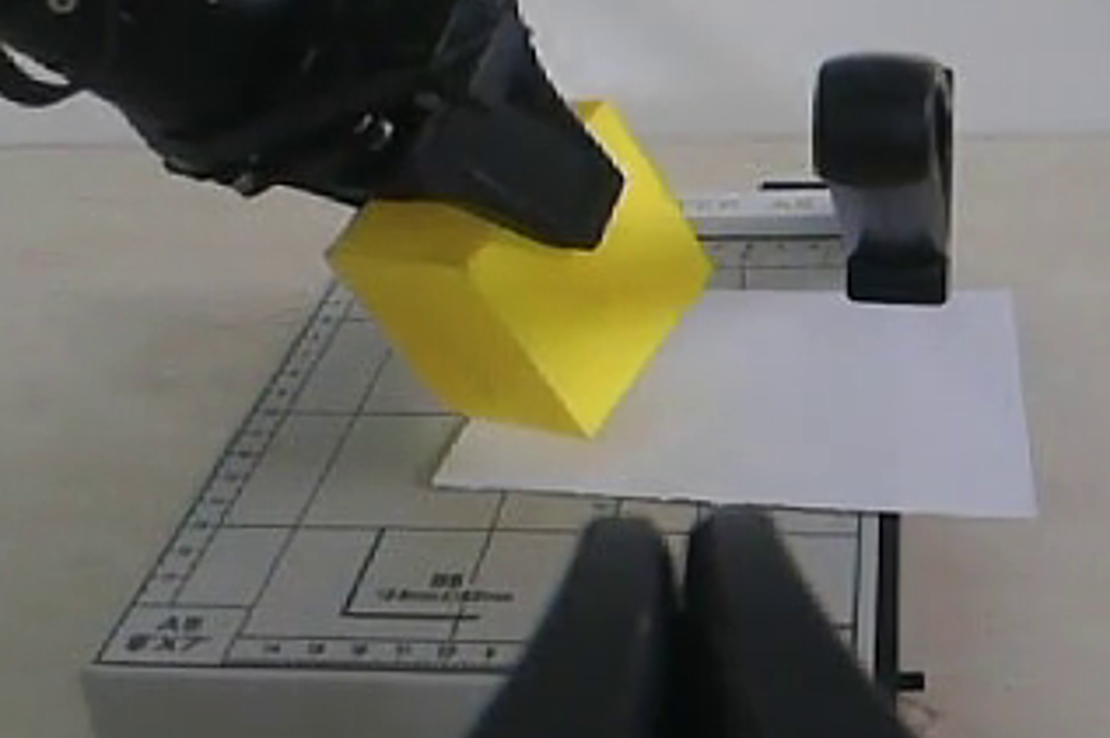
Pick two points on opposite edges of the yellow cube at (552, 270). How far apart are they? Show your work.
Actual span ≈ 8.1 cm
Edge pixels: (413, 366), (670, 189)
Span in the image = √((670 − 413)² + (366 − 189)²) = 312 px
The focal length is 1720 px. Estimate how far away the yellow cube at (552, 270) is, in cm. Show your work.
Distance = focal length × actual span ÷ span in the image = 1720 × 8.1 ÷ 312 = 44.7 cm
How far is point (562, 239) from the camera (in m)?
0.408
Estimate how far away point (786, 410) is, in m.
0.455
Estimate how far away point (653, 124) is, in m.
0.713
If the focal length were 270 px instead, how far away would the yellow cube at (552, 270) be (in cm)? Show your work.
Distance = focal length × actual span ÷ span in the image = 270 × 8.1 ÷ 312 = 7.0 cm
